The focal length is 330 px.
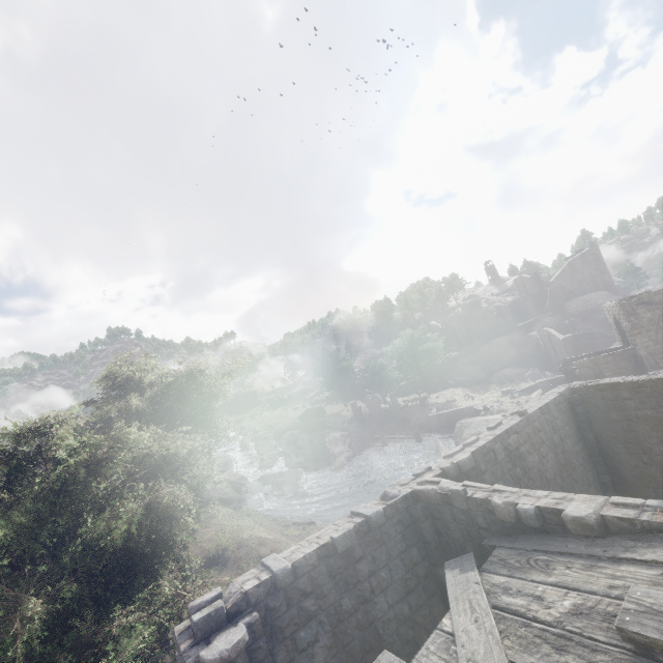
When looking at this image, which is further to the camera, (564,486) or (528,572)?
(564,486)

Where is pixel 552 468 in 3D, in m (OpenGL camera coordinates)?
(8.04, -4.99, -12.05)

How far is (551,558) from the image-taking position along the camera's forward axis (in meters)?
5.69

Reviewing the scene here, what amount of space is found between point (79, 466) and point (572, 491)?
16036 millimetres

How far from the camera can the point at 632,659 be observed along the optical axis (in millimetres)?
3691

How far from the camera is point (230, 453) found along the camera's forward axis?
6781cm

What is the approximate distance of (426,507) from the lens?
8.58 m

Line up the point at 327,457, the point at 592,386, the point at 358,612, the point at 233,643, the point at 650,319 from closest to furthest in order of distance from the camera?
the point at 233,643 → the point at 358,612 → the point at 592,386 → the point at 650,319 → the point at 327,457

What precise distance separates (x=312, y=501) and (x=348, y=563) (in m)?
31.7

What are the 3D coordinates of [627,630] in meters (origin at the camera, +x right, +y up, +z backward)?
(3.36, -3.39, -3.77)

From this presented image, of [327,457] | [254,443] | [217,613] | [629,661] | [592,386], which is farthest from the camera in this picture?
[254,443]

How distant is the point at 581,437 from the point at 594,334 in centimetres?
5620

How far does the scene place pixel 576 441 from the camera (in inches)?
525

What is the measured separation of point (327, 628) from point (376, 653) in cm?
139

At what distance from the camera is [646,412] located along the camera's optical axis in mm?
12219

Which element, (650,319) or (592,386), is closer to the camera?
(592,386)

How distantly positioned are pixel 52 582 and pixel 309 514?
26500 millimetres

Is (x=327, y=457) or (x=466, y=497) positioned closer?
(x=466, y=497)

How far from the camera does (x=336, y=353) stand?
72625 millimetres

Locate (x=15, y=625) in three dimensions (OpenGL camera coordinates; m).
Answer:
(-6.03, -5.59, -6.31)

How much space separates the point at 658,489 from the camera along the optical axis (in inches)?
483

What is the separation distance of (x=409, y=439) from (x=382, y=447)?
400cm

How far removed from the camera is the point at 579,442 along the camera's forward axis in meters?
13.4
